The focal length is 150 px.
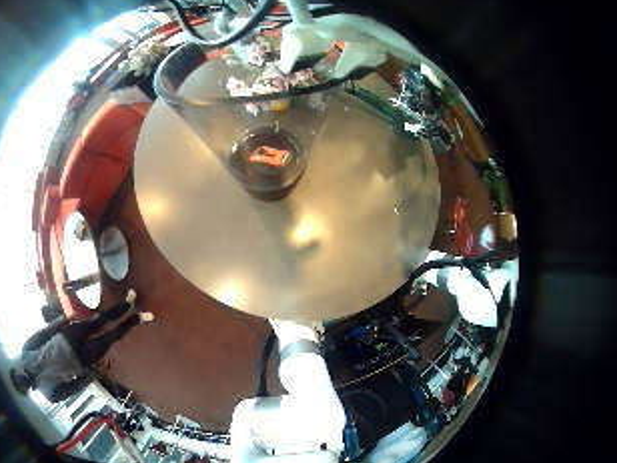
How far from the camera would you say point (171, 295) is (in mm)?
851

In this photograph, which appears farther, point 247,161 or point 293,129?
point 247,161

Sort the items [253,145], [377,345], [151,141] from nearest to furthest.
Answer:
1. [253,145]
2. [151,141]
3. [377,345]

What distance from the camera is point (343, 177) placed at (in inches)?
13.08

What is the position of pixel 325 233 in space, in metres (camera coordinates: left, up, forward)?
(-0.035, -0.004, 0.323)

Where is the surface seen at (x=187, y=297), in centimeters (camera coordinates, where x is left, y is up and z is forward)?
(98.9, -55.1, 89.3)

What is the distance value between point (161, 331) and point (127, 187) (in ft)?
5.25

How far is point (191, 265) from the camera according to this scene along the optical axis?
25.3 centimetres

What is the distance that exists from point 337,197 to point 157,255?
4.719 feet

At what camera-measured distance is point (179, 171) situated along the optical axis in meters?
0.24

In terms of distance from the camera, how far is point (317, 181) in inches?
12.56

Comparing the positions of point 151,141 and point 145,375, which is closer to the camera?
point 151,141

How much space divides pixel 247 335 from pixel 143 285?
116.2 cm

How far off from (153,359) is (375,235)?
248.8 centimetres

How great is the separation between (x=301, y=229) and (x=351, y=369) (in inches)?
15.34

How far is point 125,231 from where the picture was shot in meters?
0.73

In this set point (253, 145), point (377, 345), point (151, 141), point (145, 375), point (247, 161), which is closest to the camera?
point (253, 145)

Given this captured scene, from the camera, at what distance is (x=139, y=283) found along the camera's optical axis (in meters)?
0.75

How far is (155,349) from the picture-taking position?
729mm

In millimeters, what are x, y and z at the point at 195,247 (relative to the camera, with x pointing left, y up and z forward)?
(237, -28, 256)

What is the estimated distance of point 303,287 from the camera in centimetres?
31.5

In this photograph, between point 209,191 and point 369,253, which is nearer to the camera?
point 209,191

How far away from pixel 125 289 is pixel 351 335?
2.06m
